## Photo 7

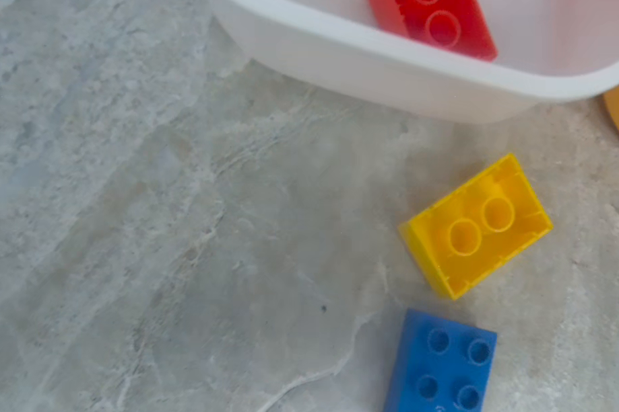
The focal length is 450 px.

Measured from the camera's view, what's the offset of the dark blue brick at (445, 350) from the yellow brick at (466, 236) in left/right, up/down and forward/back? Left by 0.009 m, down by 0.039 m, back by 0.006 m
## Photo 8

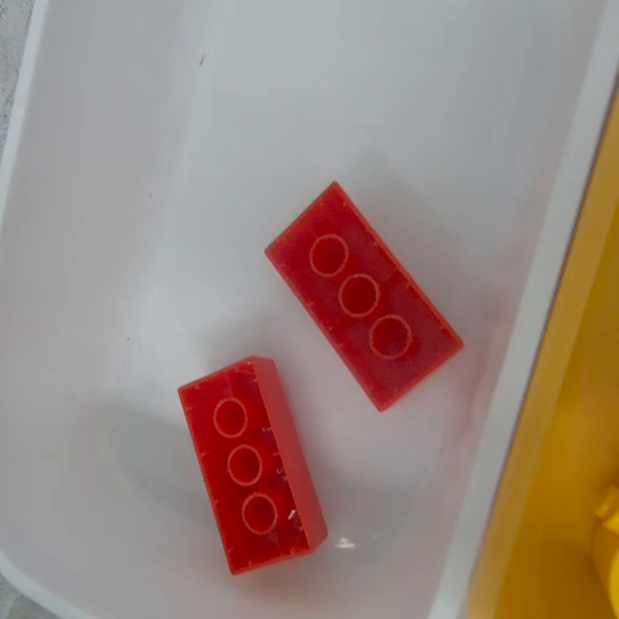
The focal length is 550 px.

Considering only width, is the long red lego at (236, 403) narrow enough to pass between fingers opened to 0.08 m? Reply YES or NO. YES
